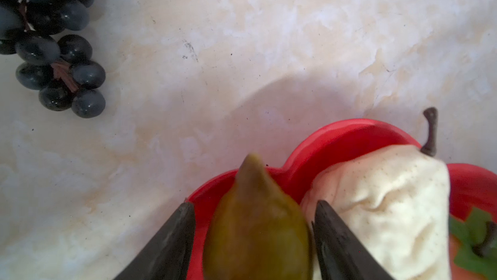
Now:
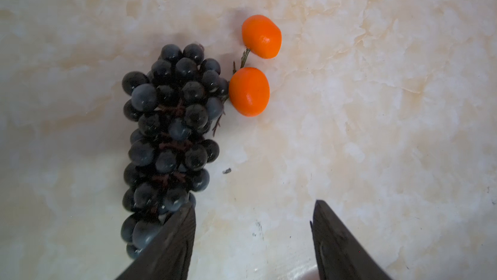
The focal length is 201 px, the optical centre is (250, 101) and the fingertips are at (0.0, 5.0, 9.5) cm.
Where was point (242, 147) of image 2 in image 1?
out of view
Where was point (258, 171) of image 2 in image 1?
out of view
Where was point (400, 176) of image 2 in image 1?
out of view
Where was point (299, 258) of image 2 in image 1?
[246, 75]
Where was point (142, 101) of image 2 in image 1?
out of view
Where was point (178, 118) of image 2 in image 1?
out of view
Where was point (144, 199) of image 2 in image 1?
out of view
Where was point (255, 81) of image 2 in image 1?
out of view
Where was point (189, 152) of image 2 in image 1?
out of view
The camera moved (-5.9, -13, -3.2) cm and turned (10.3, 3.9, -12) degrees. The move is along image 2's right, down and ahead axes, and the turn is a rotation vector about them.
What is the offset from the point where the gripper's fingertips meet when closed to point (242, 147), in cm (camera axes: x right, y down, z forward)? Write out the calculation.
In image 1: out of view, so can't triangulate
Depth ≈ 19.9 cm
Right of the camera ≈ -0.8 cm
Down from the camera ≈ 4.2 cm
Offset = (right, down, depth) - fingertips = (-0.8, 4.2, 19.9) - (0.0, 5.0, 9.5) = (-0.8, -0.8, 10.4) cm
Between the fingers? no
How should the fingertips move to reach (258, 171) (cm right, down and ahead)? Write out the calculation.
In image 1: out of view, so can't triangulate
Depth ≈ 19.7 cm
Right of the camera ≈ 0.8 cm
Down from the camera ≈ 6.4 cm
Offset = (right, down, depth) - fingertips = (0.8, 6.4, 19.7) - (0.0, 5.0, 9.5) = (0.8, 1.4, 10.2) cm
Between the fingers? no
